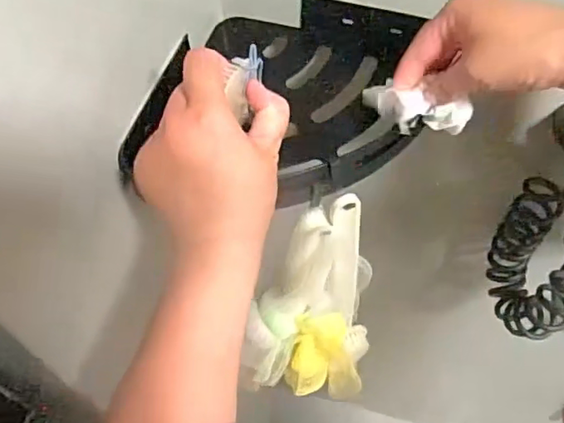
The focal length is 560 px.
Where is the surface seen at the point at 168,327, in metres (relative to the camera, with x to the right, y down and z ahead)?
(-0.067, 0.068, 0.335)

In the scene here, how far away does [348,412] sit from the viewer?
1483mm

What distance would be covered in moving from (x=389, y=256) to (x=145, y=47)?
1.073 m

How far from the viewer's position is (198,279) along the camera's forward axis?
341mm

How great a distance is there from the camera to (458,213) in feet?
4.272

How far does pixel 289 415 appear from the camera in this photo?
1487 mm

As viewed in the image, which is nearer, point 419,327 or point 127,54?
point 127,54

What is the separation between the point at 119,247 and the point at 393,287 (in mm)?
1074

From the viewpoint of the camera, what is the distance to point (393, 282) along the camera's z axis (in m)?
1.413

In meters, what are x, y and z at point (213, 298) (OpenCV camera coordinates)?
(-0.041, 0.053, 0.343)

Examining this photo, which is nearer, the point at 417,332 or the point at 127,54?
the point at 127,54

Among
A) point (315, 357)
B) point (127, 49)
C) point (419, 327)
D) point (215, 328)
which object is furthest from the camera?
point (419, 327)

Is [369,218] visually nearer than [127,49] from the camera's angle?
No

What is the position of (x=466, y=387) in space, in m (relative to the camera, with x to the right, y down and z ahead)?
(0.464, 0.442, 1.400)

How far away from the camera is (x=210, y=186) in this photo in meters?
0.337

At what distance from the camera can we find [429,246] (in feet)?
4.457

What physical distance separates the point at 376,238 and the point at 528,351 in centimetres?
43.9

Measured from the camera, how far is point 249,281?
359mm

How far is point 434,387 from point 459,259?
35.2 centimetres

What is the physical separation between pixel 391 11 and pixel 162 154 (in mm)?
265

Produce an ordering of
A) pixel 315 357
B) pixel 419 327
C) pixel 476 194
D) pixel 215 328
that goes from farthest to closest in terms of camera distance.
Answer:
pixel 419 327 > pixel 476 194 > pixel 315 357 > pixel 215 328

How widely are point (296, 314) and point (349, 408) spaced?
106.5cm

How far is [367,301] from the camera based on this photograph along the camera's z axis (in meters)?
1.447
